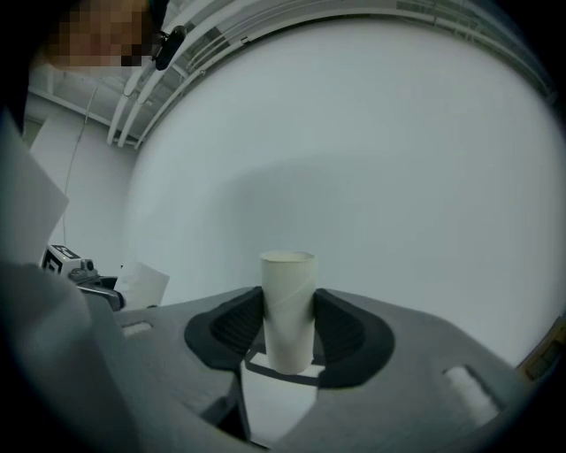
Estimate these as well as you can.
Prompt: Which is closer to where the photo was taken from, point (233, 121) or point (285, 275)? Reply in plain English.
Response: That's point (285, 275).

Prompt: In this picture, how far from the camera is the old tube at (287, 304)? Measure in centimeters. Reply in plain English.
Response: Depth: 9.3 centimetres.

Prompt: From the camera's point of view, which is nearer: point (325, 303) or point (397, 135)? Reply in plain English.
Response: That's point (325, 303).

Prompt: Depth of point (263, 204) from the viewer? Measure in centimeters. Reply in plain English.
Response: It's roughly 25.0 centimetres from the lens.

